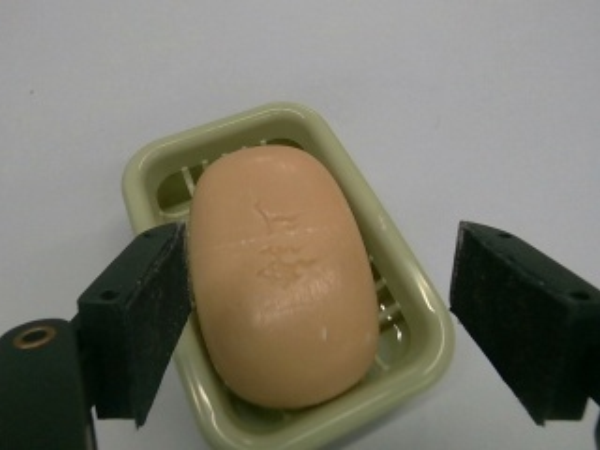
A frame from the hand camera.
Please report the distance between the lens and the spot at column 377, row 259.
Roughly 14.8 centimetres.

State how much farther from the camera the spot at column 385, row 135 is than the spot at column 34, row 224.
Roughly 3.4 centimetres.

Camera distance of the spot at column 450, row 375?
Roughly 15.4 centimetres.

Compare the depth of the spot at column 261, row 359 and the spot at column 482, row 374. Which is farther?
The spot at column 482, row 374.

